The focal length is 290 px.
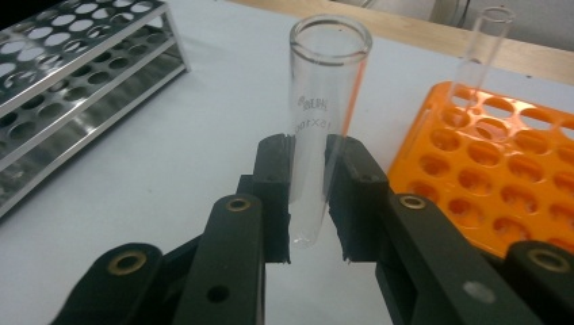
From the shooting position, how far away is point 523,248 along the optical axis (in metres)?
0.062

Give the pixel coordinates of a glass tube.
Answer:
(322, 115)

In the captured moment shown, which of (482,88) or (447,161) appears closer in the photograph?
(447,161)

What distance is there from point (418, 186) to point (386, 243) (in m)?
0.099

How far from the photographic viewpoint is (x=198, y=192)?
0.226m

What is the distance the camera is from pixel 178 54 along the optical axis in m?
0.304

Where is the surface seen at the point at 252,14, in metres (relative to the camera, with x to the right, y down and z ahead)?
(-0.045, -0.201, 0.393)

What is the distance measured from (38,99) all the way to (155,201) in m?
0.125

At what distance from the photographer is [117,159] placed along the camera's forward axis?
252 millimetres

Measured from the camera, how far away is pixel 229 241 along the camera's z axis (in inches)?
2.43

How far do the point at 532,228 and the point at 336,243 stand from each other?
104 mm

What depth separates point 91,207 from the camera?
8.79 inches

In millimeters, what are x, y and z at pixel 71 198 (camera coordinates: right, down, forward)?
(-169, 27, 229)

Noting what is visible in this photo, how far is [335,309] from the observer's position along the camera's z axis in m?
0.171

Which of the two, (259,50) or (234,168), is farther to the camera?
(259,50)

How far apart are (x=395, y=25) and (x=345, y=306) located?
364 mm

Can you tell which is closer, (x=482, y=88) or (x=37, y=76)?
(x=37, y=76)

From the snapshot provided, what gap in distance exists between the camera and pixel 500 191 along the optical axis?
0.158 metres
